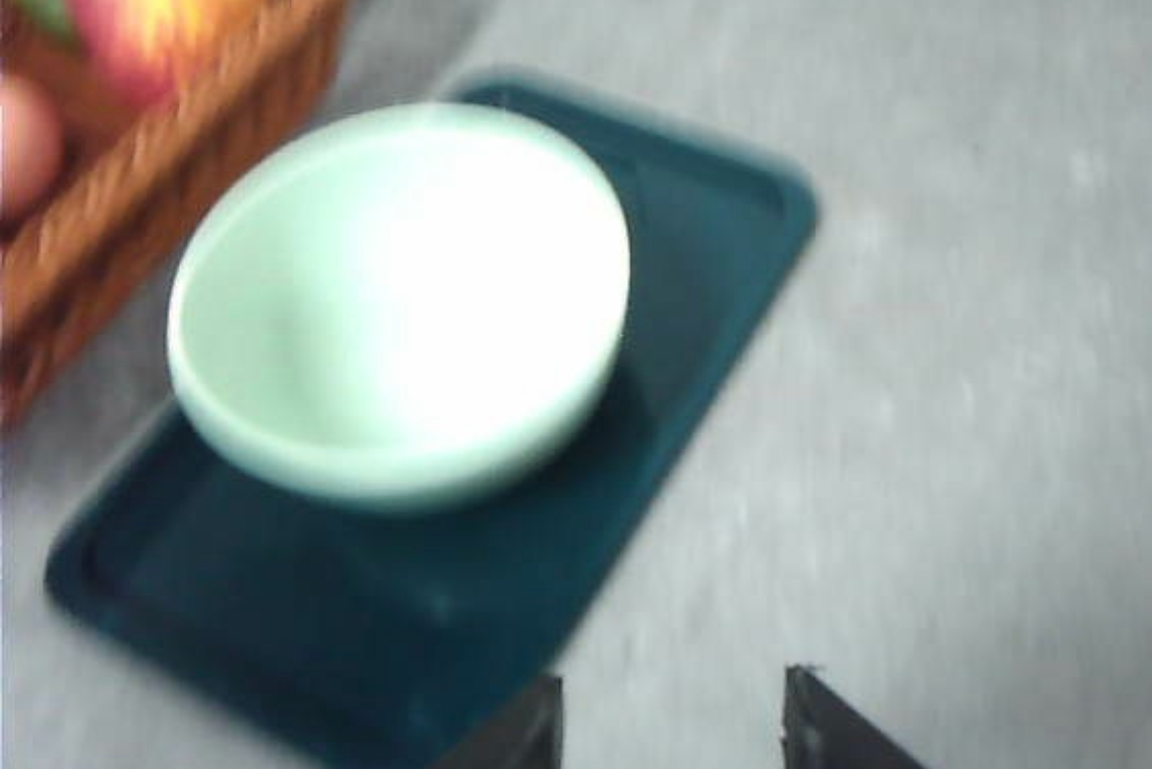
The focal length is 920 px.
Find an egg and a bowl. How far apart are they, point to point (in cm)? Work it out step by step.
Egg: at (29, 119), depth ≈ 33.5 cm
Bowl: at (396, 309), depth ≈ 31.7 cm
Difference across the image ≈ 15.7 cm
Depth difference = 33.5 - 31.7 = 1.8 cm
Total distance = √(difference across the image² + depth difference²) = √(15.7² + 1.8²) = 15.8 cm
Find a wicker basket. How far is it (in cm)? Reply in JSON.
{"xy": [147, 174], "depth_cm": 30.1}
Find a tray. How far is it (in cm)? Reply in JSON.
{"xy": [363, 635], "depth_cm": 28.1}
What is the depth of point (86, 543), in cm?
29.7
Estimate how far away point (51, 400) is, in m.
0.332
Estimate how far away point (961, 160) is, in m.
0.361
